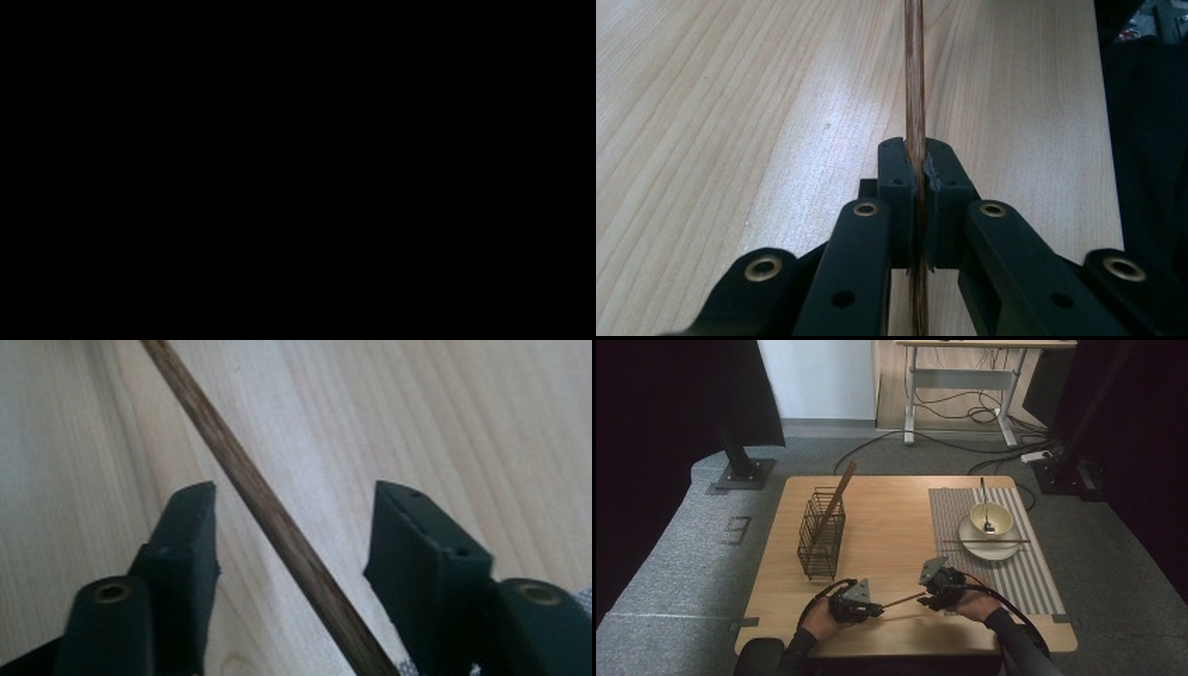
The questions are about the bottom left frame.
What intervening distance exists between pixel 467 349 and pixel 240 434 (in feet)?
0.366

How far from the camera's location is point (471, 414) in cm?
19.8

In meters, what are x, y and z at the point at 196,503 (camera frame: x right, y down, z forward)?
(-0.021, -0.001, 0.091)

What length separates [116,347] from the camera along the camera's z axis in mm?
169

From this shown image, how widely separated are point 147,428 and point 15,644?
3.49 inches

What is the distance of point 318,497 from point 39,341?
126 mm

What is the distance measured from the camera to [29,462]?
154 millimetres

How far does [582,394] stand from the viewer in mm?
212

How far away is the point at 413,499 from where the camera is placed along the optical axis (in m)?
0.094

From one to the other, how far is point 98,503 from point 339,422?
0.100 m

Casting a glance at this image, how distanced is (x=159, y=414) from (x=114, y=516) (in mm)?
43

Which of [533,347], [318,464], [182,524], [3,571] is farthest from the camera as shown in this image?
[533,347]

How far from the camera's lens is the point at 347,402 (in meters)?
0.186

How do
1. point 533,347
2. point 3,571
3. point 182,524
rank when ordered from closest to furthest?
point 182,524 < point 3,571 < point 533,347

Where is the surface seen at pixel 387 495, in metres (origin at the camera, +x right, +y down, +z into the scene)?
(0.019, -0.003, 0.096)

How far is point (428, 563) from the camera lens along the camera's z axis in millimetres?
79

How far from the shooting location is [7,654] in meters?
0.141

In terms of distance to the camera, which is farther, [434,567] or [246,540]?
[246,540]

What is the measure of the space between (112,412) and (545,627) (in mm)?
155

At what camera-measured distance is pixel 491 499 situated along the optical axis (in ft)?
0.629

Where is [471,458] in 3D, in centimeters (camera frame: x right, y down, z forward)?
(7.3, -2.1, 19.4)

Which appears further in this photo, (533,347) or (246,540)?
(533,347)

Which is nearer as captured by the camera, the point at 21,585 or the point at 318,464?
the point at 21,585
